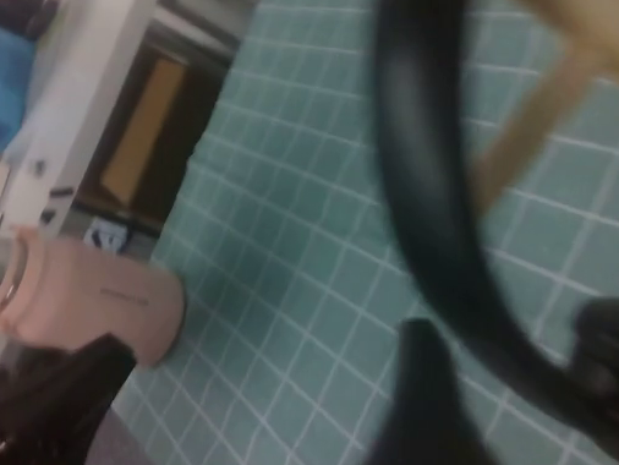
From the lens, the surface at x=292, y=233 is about 64.8 centimeters away.
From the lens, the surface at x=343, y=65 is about 68.0 centimeters away.
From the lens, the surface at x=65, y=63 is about 109.9 centimeters away.
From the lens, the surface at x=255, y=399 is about 60.6 centimeters away.
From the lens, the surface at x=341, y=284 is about 57.4 centimeters away.
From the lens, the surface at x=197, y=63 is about 118.8 centimeters away.
